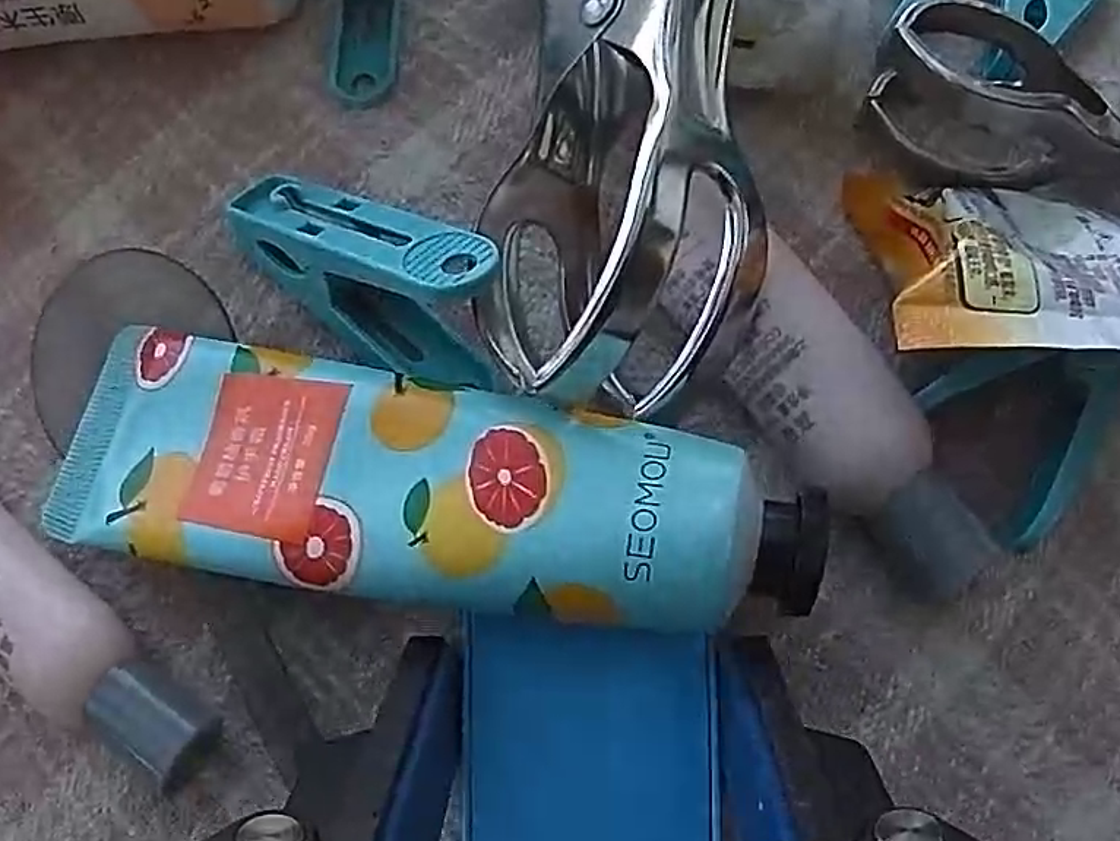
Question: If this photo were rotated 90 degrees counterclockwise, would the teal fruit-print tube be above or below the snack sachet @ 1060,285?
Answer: below

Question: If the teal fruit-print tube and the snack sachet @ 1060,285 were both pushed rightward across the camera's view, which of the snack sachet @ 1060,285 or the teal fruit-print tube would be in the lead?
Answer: the snack sachet

